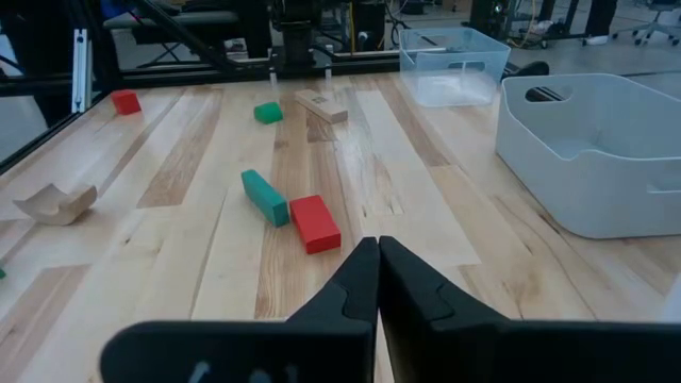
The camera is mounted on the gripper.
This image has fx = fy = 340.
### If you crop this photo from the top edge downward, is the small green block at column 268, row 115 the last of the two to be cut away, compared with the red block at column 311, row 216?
No

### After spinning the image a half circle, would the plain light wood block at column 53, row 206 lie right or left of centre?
Right

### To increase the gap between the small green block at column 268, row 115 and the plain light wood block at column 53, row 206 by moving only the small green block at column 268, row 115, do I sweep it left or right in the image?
Right

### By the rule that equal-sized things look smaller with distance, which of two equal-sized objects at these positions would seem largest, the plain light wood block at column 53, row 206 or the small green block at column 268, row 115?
The plain light wood block

